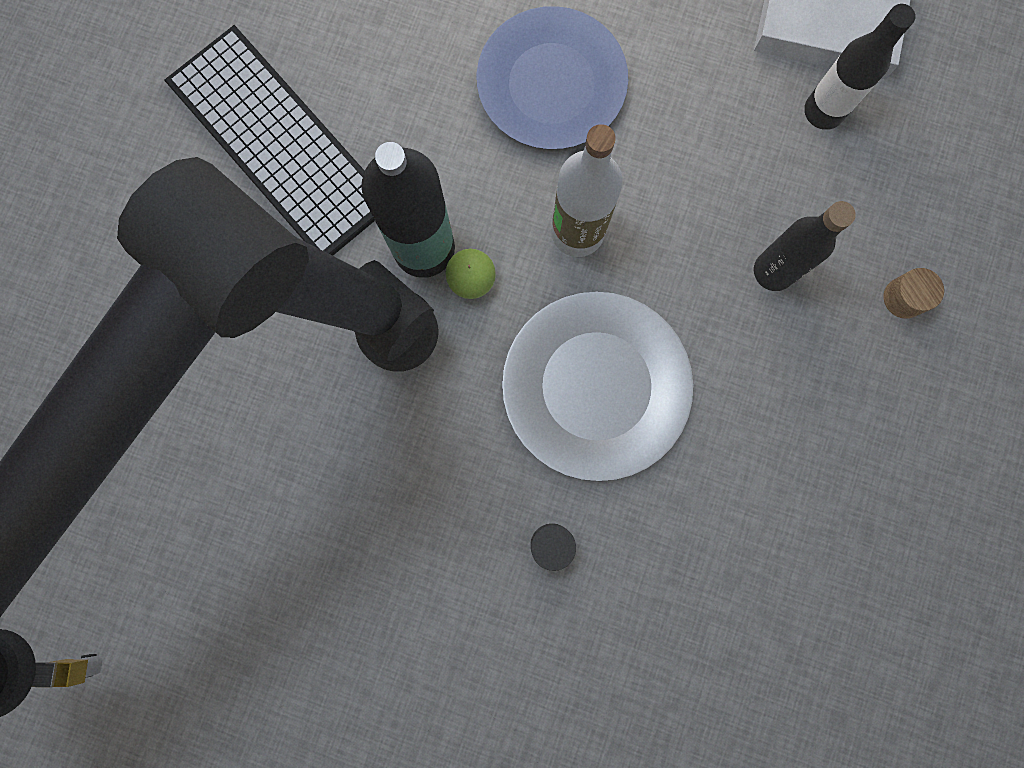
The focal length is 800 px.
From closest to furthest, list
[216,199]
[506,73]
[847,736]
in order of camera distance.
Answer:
[216,199] → [847,736] → [506,73]

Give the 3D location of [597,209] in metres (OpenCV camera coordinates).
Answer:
(0.101, -0.205, 0.936)

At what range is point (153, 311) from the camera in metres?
0.526

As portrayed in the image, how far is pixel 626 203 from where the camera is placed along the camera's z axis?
44.56 inches

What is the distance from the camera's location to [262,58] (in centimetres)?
114.7

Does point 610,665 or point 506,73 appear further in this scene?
point 506,73

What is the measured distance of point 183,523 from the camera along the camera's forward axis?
3.523ft

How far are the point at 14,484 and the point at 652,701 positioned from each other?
79.9 centimetres

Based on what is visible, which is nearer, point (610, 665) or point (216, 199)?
point (216, 199)

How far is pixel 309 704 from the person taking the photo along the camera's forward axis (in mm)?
1043

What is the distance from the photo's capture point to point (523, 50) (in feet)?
3.797

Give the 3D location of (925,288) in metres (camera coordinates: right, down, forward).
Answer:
(0.553, -0.128, 1.063)

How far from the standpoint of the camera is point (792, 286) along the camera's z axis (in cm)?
111.6

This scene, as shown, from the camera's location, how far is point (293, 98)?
113.9cm

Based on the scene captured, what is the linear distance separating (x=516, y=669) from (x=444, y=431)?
0.329m

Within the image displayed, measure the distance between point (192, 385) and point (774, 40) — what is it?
948 mm

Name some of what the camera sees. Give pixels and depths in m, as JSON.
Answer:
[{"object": "keyboard", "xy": [275, 140], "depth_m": 1.131}]

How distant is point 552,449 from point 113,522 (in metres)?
0.601
